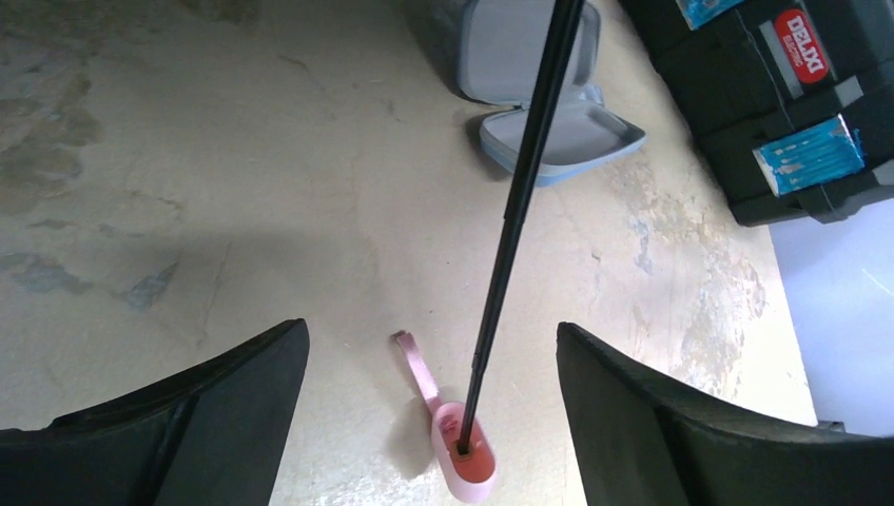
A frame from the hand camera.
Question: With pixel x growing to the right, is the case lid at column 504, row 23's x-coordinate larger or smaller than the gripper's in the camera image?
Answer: Larger.

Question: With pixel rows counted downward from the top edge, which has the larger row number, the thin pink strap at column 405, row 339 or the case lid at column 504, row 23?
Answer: The thin pink strap.

